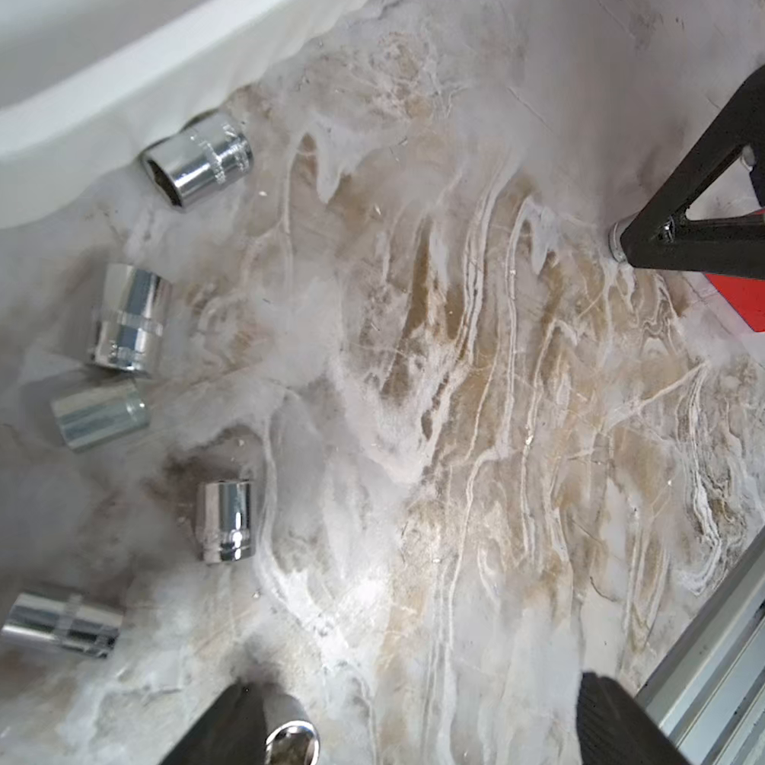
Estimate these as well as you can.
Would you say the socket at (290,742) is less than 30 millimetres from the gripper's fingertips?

no

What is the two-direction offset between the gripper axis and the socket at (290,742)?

left: 35 millimetres, then down: 46 millimetres

